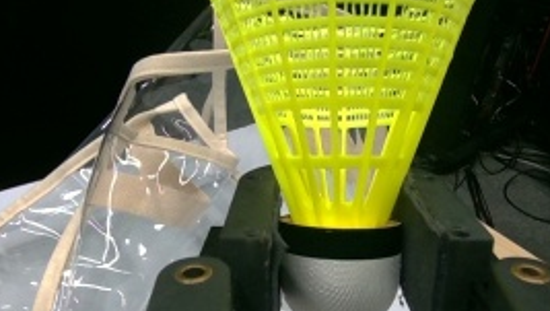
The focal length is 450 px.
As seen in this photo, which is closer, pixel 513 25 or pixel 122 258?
pixel 122 258

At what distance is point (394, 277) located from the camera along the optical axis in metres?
0.089

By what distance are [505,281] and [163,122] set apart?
324 mm

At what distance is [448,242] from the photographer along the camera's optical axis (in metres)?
0.070

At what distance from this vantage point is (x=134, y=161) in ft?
1.007

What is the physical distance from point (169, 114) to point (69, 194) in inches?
3.97

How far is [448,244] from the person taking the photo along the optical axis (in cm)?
7.0

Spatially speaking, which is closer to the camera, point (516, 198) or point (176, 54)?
point (176, 54)

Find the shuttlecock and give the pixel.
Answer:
[342, 62]

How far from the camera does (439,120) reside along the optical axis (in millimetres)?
1659

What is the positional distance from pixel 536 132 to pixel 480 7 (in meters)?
0.710

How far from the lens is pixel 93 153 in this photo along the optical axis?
362mm

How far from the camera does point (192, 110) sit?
370mm

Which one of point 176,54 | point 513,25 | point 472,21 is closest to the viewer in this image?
point 176,54

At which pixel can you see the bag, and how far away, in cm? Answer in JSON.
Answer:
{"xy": [108, 229], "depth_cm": 30.6}

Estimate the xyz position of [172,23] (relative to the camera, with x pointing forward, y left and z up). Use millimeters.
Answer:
(1287, 286, 367)

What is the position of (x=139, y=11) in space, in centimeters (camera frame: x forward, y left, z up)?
(121.8, 35.6, 37.9)

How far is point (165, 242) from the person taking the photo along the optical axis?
326 mm

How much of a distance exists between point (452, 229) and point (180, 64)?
0.579 ft
